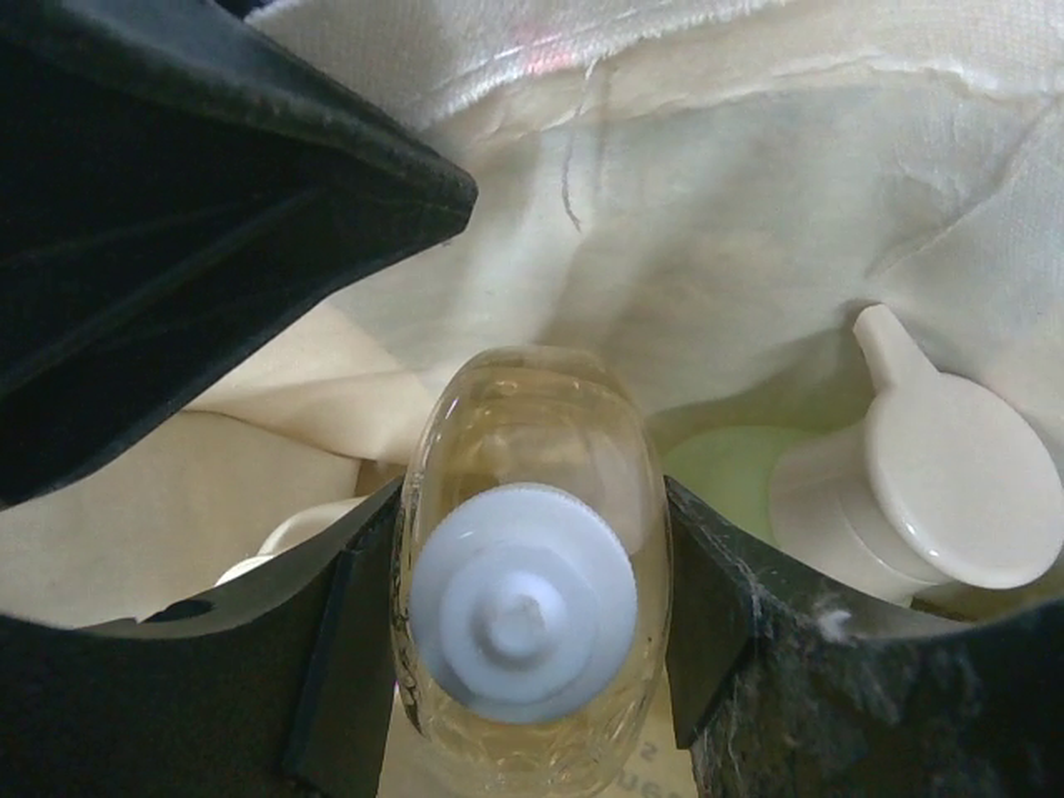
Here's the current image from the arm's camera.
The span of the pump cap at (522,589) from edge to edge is 30 millimetres.
